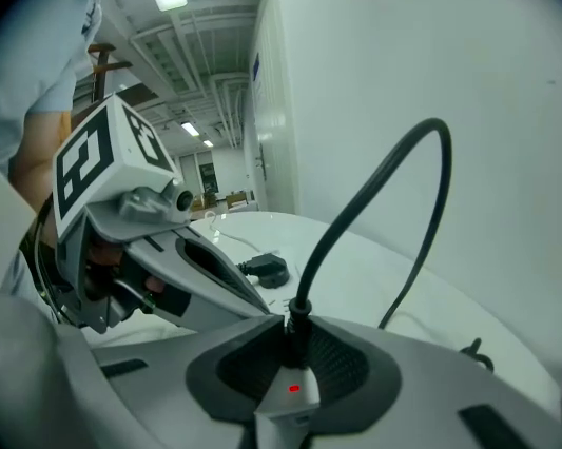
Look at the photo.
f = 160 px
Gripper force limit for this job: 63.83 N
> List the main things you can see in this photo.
A black cable, a black plug, a white table, grey gripper parts, a white block with black square markers, a person's arm and a white wall are in view.
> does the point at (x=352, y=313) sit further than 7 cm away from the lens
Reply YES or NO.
YES
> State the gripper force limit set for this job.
63.83 N
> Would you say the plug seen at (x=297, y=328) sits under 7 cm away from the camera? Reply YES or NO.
NO
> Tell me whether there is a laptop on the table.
No, there is no laptop visible on the table.
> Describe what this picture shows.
A close-up wide-angle view shows a gripper around a black cable over a white table, with a marker-covered grey device and a person's arm at the left and a room with ceiling lights behind.
